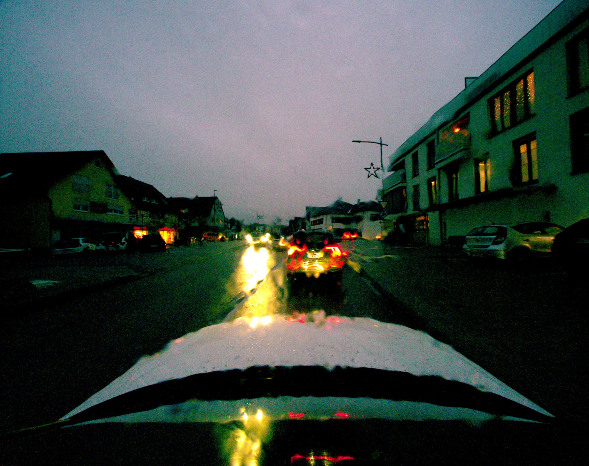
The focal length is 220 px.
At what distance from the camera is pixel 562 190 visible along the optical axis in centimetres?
952

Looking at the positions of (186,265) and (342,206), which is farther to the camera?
(342,206)

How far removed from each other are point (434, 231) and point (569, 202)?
9292 millimetres

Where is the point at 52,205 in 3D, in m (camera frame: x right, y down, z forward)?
(-25.92, -2.69, 23.24)

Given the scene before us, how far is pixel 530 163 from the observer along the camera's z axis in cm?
1104

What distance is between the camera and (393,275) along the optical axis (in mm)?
7172

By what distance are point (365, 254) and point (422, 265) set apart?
4.41 m

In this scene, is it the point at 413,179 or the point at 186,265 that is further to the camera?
the point at 413,179

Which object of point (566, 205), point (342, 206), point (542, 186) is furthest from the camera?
point (342, 206)

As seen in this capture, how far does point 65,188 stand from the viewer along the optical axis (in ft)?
80.4

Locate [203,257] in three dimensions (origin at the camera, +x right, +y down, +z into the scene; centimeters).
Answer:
(-576, 154, 1337)

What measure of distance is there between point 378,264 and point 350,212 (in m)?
55.2

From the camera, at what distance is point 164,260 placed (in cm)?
1146

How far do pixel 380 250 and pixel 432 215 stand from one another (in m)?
7.02

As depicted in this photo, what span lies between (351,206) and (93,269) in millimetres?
65724

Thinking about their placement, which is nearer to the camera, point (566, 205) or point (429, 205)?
point (566, 205)

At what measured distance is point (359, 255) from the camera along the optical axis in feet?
40.9

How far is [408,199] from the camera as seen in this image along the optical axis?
2273 centimetres

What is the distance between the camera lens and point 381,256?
1203 cm

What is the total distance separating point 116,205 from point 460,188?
40.1 metres

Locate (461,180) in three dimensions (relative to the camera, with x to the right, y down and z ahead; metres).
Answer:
(11.29, -3.51, 15.24)

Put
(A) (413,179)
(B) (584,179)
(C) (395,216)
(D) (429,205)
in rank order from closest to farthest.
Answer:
(B) (584,179), (D) (429,205), (A) (413,179), (C) (395,216)

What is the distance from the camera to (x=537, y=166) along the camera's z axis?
34.3 feet
